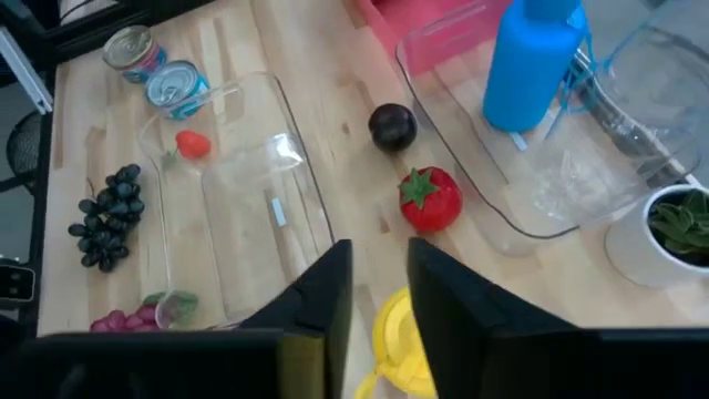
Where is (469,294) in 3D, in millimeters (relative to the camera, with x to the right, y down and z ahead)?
(23, 19, 70)

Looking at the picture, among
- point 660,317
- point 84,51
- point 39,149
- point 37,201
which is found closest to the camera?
point 660,317

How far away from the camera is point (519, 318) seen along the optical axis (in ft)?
0.202

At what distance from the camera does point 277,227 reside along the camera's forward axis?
0.439 meters

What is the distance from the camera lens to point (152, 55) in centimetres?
56.6

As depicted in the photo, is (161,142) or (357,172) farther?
(161,142)

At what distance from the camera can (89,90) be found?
0.606 m

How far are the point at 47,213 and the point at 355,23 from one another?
531mm

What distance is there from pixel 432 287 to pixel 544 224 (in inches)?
13.88

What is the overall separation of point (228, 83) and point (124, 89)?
0.191 metres

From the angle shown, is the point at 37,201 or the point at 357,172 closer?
the point at 357,172

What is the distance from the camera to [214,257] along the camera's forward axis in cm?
43.8

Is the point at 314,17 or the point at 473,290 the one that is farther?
the point at 314,17

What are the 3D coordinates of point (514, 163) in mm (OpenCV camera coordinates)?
(187, -38, 416)

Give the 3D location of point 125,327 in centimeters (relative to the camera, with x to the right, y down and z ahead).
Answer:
(-24.0, 13.9, 37.8)

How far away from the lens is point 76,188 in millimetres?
520

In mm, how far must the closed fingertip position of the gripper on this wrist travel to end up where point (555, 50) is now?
300

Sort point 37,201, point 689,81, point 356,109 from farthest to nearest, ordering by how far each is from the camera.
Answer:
point 37,201 > point 356,109 > point 689,81

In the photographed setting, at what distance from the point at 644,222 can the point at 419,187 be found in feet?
0.627

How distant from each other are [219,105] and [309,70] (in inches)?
5.65

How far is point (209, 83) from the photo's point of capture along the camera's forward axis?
1.840ft

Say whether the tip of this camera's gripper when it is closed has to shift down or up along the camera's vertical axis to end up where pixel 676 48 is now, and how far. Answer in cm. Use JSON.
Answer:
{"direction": "up", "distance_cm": 9.7}

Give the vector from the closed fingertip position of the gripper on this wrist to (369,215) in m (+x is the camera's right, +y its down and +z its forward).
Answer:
(0.009, 0.004, 0.315)

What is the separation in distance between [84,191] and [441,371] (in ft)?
1.966

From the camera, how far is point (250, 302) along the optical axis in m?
0.408

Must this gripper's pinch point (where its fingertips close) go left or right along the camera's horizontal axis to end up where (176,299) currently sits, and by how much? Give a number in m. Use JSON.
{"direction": "left", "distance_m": 0.192}

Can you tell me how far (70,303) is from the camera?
1.467 feet
